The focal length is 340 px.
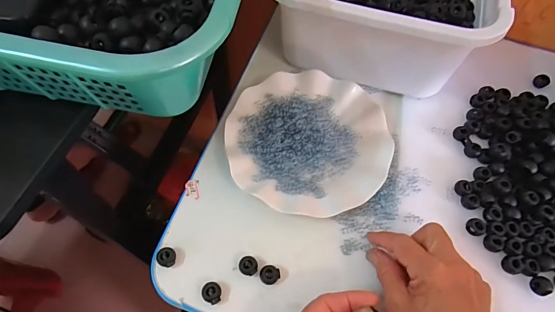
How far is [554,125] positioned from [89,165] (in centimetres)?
56.4

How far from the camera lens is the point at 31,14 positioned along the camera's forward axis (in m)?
0.250

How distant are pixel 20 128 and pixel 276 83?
0.868ft

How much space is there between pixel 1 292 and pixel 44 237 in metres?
0.321

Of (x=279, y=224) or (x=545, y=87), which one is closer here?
(x=279, y=224)

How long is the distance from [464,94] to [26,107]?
0.483 m

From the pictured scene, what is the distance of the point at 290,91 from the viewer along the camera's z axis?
423 mm

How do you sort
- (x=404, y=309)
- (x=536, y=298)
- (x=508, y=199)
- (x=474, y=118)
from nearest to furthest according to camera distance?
(x=404, y=309) < (x=536, y=298) < (x=508, y=199) < (x=474, y=118)

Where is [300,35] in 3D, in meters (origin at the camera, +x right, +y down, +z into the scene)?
(0.028, -0.146, 0.417)

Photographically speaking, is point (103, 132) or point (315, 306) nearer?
point (315, 306)

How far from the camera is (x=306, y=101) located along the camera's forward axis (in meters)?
0.413

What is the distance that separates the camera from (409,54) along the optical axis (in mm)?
393

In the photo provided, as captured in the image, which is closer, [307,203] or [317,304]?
[317,304]

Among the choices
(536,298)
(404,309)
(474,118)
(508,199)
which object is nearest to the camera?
(404,309)

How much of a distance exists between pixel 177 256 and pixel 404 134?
11.45 inches

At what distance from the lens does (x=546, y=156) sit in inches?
14.92

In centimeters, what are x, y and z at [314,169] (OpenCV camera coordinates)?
(4.1, 1.5, 38.1)

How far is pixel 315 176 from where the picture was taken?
0.380m

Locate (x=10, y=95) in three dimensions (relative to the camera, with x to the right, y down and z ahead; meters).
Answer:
(-0.242, -0.055, 0.307)

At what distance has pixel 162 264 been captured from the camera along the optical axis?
0.322m

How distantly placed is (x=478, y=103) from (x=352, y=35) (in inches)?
7.38

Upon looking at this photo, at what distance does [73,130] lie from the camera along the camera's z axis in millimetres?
294

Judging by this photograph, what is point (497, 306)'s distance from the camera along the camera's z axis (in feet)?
1.075
